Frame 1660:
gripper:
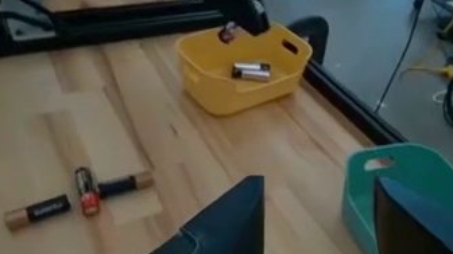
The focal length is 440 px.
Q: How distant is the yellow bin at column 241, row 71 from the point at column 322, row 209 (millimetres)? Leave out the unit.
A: 230
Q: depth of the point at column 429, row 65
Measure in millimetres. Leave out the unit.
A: 2417
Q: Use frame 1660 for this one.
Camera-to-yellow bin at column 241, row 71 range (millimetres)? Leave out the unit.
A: 567
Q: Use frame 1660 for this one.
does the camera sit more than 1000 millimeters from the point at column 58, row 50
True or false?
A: false
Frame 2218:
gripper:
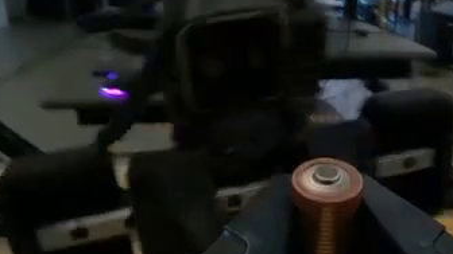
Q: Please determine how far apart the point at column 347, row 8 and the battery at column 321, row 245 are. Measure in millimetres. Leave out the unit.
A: 1296
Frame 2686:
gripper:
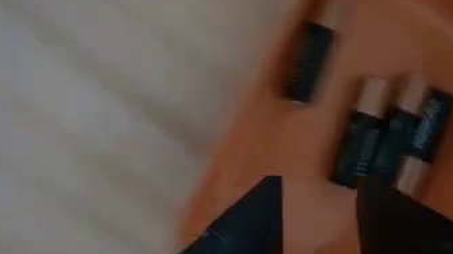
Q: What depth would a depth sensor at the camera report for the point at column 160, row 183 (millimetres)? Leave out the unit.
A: 191
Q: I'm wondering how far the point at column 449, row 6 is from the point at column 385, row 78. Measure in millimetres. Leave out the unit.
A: 43
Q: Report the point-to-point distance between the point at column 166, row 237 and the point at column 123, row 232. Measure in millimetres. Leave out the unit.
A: 18
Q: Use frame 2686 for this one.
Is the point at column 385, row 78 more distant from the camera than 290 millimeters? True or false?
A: false
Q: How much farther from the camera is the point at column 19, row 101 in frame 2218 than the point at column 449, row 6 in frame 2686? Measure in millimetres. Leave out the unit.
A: 3436
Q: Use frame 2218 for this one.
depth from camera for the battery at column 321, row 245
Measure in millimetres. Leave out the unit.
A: 88
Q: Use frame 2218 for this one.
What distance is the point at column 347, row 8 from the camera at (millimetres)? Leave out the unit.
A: 1279
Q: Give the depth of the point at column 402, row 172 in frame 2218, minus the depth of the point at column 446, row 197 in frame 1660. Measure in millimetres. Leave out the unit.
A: -191
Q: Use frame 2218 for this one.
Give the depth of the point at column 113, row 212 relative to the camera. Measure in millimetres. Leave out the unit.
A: 177
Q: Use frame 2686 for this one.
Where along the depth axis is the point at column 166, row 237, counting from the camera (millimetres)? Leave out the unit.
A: 192
